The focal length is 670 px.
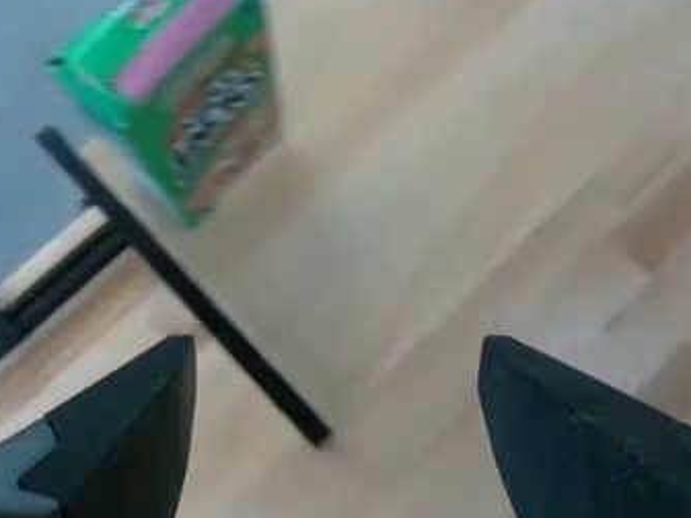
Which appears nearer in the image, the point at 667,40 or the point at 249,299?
the point at 249,299

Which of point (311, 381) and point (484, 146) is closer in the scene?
point (311, 381)

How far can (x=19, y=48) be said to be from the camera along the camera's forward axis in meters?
1.52

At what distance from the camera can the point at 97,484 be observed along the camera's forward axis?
0.06 m

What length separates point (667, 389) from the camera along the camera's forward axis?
1.518ft

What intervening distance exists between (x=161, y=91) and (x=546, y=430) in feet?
0.61

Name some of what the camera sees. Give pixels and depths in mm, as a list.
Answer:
- green cardboard box [175,72]: 229 mm

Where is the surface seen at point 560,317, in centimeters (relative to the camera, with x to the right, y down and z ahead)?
(14.7, 4.0, 47.5)

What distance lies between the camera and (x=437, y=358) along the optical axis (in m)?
0.47

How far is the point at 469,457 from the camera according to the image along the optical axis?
449mm

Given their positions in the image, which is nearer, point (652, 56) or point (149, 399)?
point (149, 399)

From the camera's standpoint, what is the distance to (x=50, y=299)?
18.30 inches

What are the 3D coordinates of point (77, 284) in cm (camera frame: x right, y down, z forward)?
(-19.7, 1.9, 47.2)

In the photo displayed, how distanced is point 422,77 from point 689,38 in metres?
0.14

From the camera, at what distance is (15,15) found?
1545 mm

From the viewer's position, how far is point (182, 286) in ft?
0.95

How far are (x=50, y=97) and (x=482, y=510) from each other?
4.607ft

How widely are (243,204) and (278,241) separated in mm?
27
